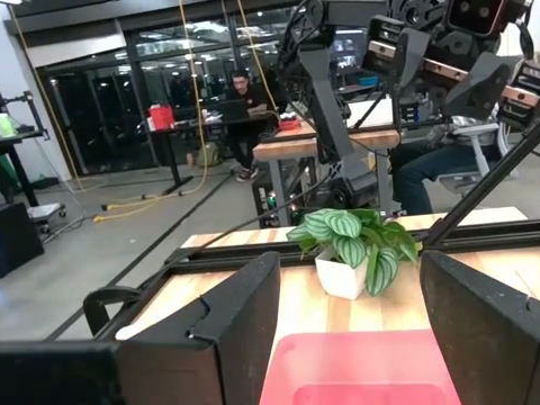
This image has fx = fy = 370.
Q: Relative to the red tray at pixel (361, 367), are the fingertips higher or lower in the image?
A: higher
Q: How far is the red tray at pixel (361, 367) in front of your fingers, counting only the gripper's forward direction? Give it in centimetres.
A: 22.8
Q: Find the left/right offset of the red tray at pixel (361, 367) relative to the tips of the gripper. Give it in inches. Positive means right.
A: 1.3
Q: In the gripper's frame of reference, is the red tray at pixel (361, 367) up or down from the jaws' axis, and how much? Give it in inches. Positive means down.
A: 10.1
